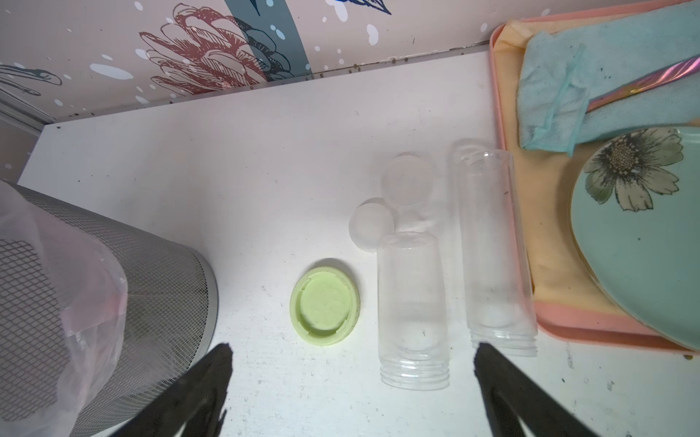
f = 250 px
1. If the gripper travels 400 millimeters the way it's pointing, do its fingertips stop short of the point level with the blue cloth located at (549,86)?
no
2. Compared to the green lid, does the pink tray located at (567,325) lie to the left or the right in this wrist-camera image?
right
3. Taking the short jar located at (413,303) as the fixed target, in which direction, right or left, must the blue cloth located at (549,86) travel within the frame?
left
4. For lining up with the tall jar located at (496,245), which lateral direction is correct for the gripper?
right
